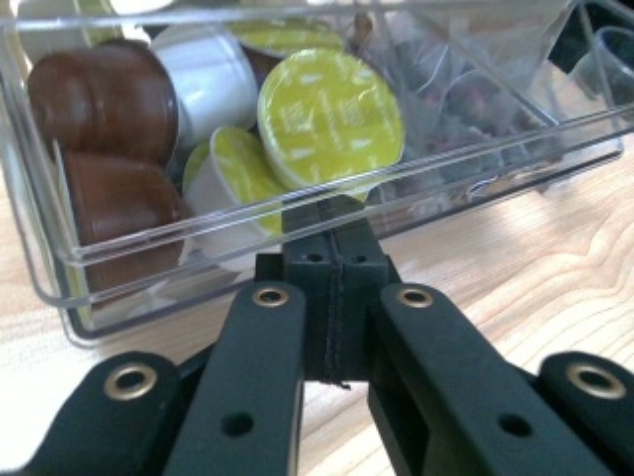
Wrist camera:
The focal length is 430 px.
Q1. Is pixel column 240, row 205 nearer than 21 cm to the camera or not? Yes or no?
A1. yes

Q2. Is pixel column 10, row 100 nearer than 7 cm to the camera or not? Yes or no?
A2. no

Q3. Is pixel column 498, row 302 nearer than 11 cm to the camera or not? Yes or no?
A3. no

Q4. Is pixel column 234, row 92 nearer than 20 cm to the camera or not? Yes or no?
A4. yes

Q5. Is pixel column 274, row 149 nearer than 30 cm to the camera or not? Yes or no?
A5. yes

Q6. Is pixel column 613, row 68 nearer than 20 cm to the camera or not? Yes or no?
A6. no

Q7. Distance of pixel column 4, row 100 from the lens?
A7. 10.8 cm

